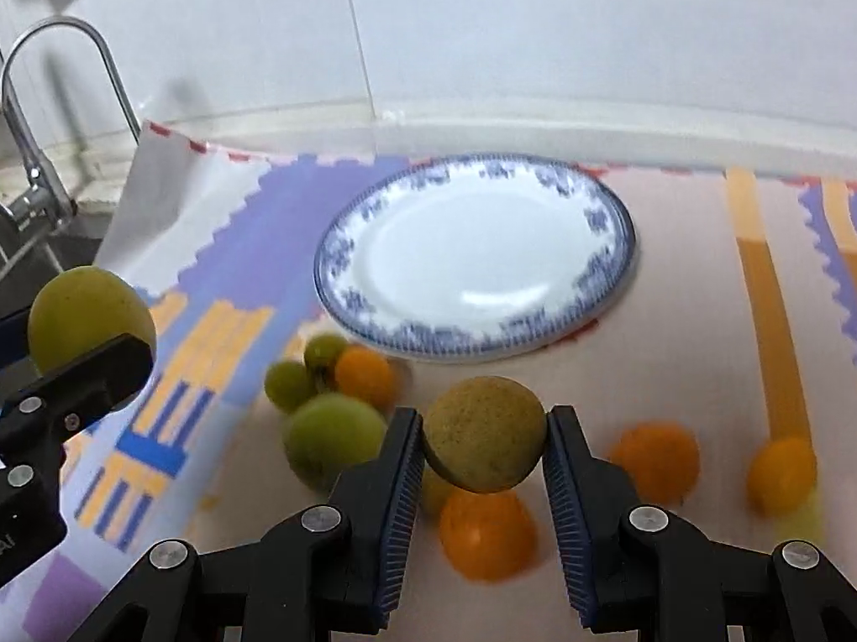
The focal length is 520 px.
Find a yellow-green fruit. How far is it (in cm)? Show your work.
Position in the image: (486, 425)
Edges: (424, 435), (544, 435)
Apparent size = 544 - 424 = 120 px
Actual size ≈ 2.5 cm
Depth = focal length · actual size / apparent size = 520 · 2.5 / 120 = 10.8 cm
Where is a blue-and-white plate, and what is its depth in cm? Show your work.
Position in the image: (464, 259)
Edges: (316, 280), (635, 235)
Apparent size = √((635 - 316)² + (280 - 235)²) = 322 px
Actual size ≈ 21.4 cm
Depth = focal length · actual size / apparent size = 520 · 21.4 / 322 = 34.6 cm
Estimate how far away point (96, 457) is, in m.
0.247
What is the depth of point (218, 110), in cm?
48.9
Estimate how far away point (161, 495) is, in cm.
23.0
